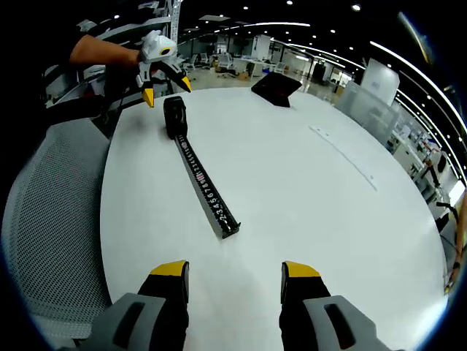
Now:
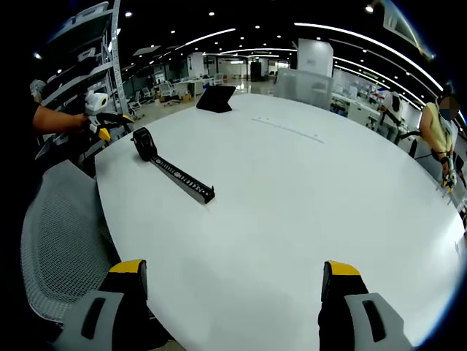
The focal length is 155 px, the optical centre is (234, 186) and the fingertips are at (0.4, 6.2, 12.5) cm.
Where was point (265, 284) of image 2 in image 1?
out of view
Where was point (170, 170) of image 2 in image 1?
[193, 165]
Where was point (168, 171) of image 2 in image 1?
[191, 166]
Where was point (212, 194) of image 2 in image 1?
[235, 230]
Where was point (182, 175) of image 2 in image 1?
[206, 181]
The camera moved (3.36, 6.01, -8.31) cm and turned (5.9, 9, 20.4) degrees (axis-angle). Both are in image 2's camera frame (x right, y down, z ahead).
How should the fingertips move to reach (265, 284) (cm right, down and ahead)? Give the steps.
In image 1: out of view, so can't triangulate
Depth ≈ 16.2 cm
Right of the camera ≈ 3.8 cm
Down from the camera ≈ 12.3 cm
From the fingertips = (right, down, depth) − fingertips = (3.8, 12.3, 16.2) − (0.4, 6.2, 12.5) = (3.4, 6.1, 3.7) cm
Between the fingers? no
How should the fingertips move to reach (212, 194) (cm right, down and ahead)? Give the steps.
In image 1: (235, 230)
Lens distortion: small
Corrected for the turn = (235, 230) rotated by (-5.9, -9, -20.4) degrees = (229, 249)
Shift in y = 249 − 194 = 55 px
Pixels from centre = 249 − 186 = 63 px
Depth = (focal length × move down − pixels from centre × move ahead) ÷ shift = (155 × 6.01 − 63 × (-8.31)) ÷ 55 = (931.55 − (-523.53)) ÷ 55 = 1455.08 ÷ 55 = 26.5 cm
Right of the camera ≈ -4.0 cm
Down from the camera ≈ 1.4 cm
From the fingertips = (right, down, depth) − fingertips = (-4.0, 1.4, 26.5) − (0.4, 6.2, 12.5) = (-4.4, -4.8, 14.0) cm
Between the fingers? no
